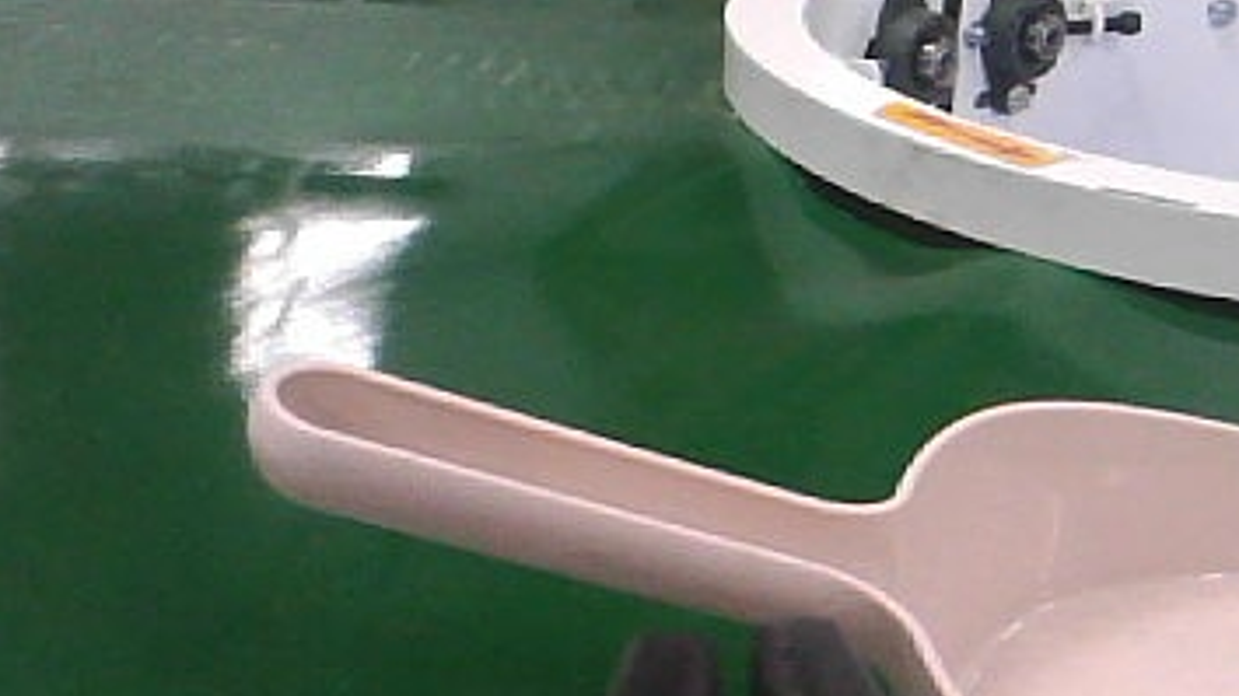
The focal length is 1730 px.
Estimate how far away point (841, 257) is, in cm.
64.9
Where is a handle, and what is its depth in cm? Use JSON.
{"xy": [404, 456], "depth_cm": 31.2}
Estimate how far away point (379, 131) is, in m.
0.766
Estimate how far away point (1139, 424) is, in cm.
42.4
